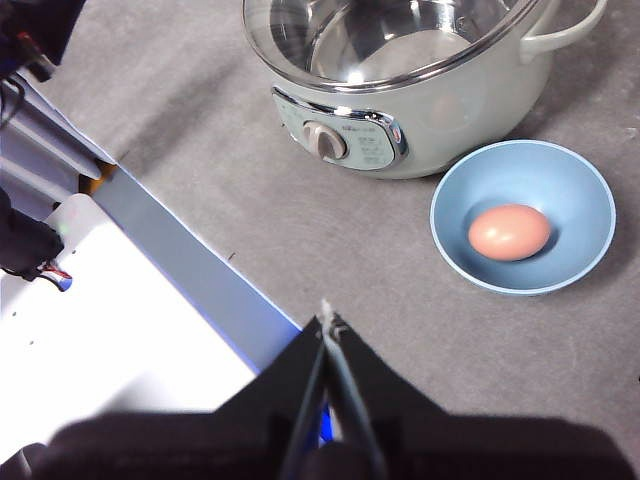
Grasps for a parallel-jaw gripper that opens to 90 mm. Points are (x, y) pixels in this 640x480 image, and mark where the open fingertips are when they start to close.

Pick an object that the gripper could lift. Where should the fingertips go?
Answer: [[523, 230], [622, 241]]

